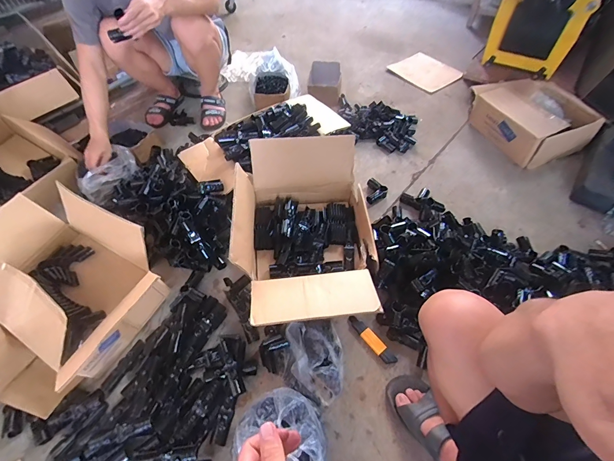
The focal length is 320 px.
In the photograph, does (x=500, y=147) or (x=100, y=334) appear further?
(x=500, y=147)

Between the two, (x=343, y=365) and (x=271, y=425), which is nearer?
(x=271, y=425)

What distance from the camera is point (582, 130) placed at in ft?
3.784

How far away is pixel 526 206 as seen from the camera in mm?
1125

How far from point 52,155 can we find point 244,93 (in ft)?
2.634

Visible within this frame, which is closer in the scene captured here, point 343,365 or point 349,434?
point 349,434

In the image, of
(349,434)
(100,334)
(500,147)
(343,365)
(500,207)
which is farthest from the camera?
(500,147)

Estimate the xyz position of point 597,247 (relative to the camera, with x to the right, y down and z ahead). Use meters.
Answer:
(0.944, 0.055, 1.043)

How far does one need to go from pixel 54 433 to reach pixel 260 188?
75.3cm

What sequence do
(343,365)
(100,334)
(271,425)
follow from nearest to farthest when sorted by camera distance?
(271,425) < (100,334) < (343,365)

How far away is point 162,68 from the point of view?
135.3 cm

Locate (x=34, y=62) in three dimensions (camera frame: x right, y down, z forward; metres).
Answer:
(-1.114, -0.685, 1.311)

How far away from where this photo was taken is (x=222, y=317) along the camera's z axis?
2.797ft

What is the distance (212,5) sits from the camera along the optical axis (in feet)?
3.711

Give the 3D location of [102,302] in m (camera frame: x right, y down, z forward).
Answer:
(-0.526, 0.187, 0.826)

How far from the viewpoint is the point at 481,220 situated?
1.069 m

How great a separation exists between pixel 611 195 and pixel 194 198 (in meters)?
1.393

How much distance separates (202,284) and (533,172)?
123.6 centimetres

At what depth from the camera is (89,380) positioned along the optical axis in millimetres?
775

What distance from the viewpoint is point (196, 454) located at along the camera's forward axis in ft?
2.223

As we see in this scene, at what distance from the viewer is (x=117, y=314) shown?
67.0 cm

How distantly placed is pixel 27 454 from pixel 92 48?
3.976ft

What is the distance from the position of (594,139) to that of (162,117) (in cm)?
179.8
